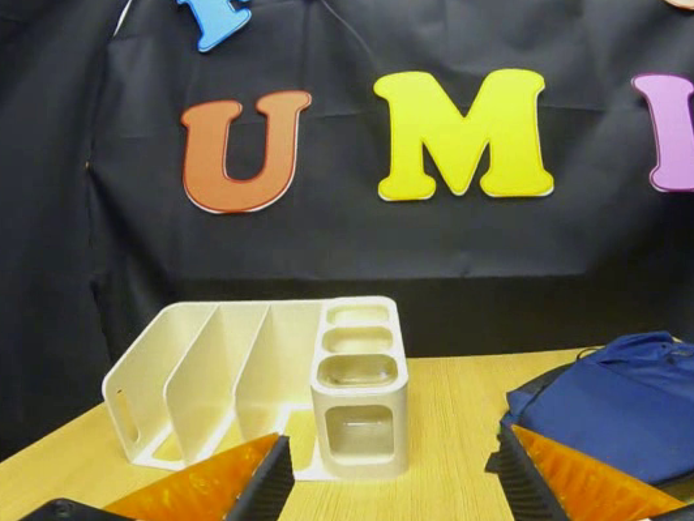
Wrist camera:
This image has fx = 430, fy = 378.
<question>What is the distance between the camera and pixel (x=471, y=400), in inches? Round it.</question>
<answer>It's roughly 22 inches from the lens.</answer>
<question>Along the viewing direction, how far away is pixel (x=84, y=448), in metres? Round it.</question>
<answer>About 0.42 metres from the camera.</answer>
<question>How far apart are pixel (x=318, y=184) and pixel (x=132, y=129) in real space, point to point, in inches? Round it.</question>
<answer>It comes to 20 inches.</answer>
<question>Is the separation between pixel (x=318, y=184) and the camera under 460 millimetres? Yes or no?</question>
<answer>no</answer>
